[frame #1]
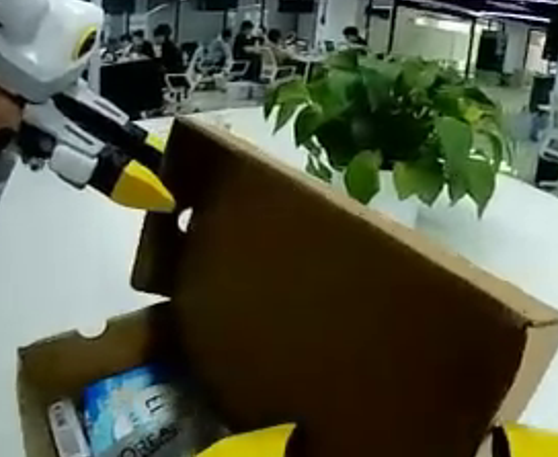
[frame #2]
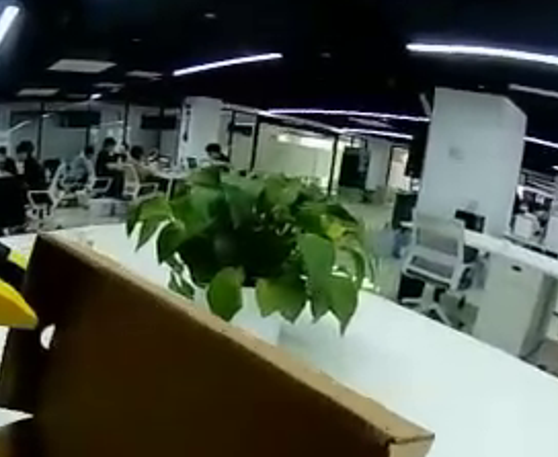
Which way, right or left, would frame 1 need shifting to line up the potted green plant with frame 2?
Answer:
Left
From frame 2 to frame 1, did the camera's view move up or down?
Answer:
Down
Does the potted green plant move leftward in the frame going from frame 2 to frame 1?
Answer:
No
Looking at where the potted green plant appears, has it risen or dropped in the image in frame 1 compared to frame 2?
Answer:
Risen
